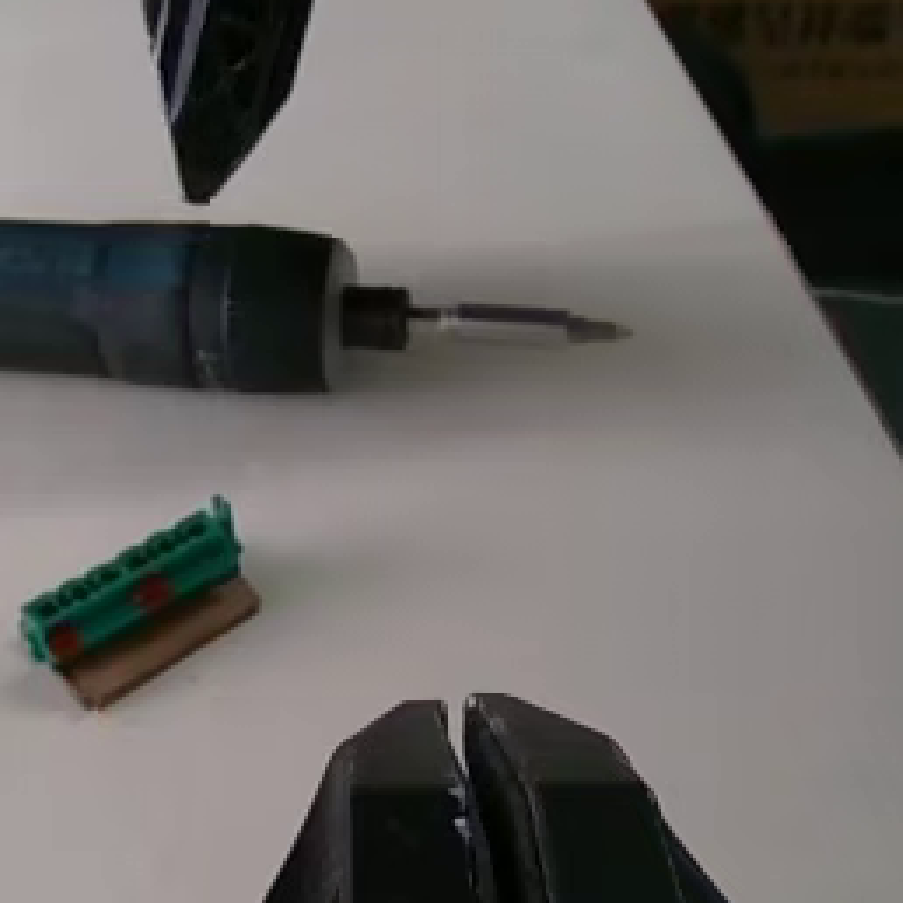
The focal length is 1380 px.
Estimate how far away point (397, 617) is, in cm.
28.1
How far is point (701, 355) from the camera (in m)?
0.329
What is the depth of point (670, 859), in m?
0.071
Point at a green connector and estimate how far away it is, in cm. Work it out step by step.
Pixel: (194, 554)
Opposite edges: (30, 644), (233, 533)
Size in the image = √((233 - 30)² + (644 - 533)²) = 231 px
Real size ≈ 4.6 cm
Distance from the camera = focal length × real size / size in the image = 1380 × 4.6 / 231 = 27.5 cm
